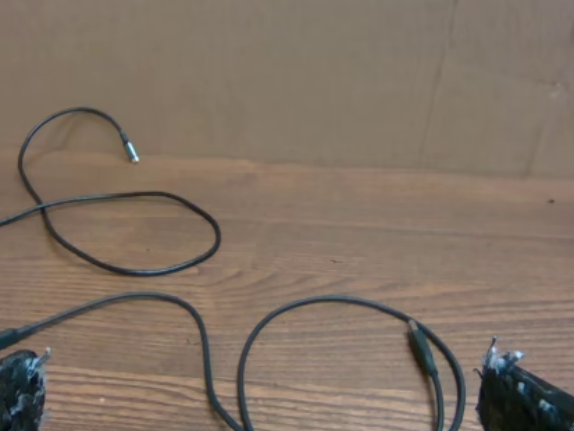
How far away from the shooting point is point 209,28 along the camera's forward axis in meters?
0.551

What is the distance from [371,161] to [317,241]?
0.215 meters

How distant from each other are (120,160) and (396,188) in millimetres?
366

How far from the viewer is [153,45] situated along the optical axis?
1.843 feet

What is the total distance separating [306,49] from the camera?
0.560m

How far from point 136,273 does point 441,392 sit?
258mm

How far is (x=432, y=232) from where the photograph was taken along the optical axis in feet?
1.574

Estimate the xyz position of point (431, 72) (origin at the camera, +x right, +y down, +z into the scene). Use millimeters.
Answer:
(179, -177, 568)

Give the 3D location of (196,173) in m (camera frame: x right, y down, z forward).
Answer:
(-0.117, -0.055, 0.579)

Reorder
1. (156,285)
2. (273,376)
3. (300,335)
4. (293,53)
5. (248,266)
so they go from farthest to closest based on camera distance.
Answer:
(293,53), (248,266), (156,285), (300,335), (273,376)

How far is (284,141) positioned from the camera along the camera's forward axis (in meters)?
0.615

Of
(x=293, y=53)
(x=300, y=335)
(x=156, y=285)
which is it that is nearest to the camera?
(x=300, y=335)

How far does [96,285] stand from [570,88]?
591mm

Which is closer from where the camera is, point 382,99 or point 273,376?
point 273,376

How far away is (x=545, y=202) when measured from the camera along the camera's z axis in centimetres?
55.5

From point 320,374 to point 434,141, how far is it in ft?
1.326

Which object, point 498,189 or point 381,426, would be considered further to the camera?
point 498,189

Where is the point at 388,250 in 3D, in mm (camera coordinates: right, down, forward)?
(99, 35, 446)

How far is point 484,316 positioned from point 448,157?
0.302 metres

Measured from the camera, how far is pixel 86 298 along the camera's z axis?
0.361 meters

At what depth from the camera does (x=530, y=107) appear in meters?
0.586

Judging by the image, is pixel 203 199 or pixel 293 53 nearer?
pixel 203 199

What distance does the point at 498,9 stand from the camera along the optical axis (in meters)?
0.533
